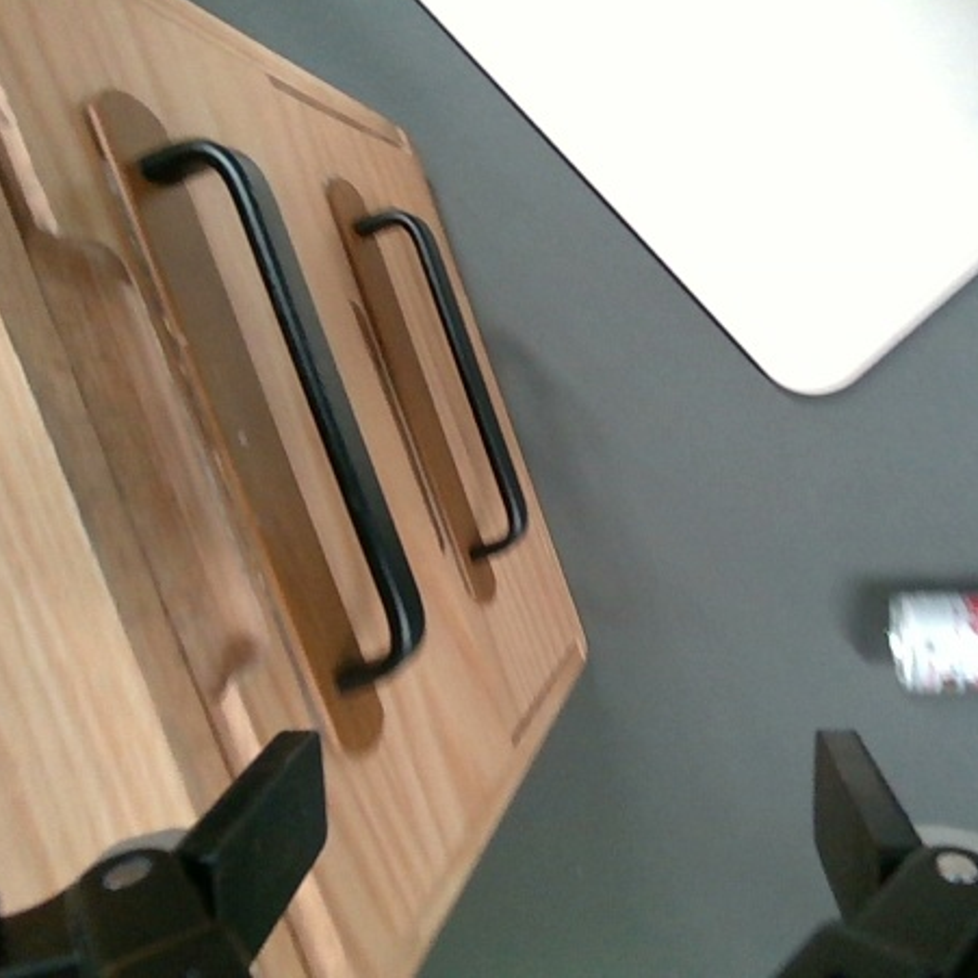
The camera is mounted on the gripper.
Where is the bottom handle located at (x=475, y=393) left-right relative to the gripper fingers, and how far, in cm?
left: 5.8 cm
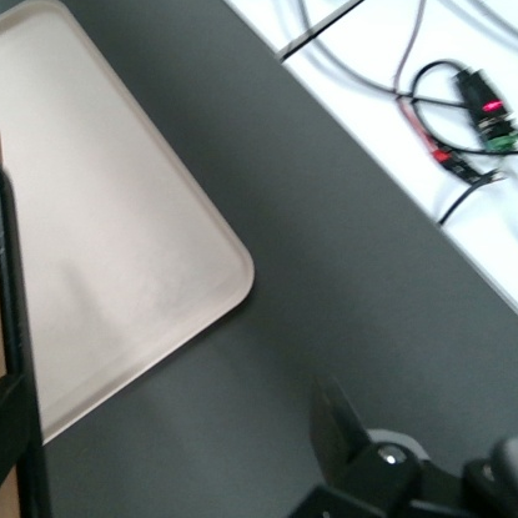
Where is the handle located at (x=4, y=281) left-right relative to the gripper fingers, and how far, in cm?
left: 5.5 cm
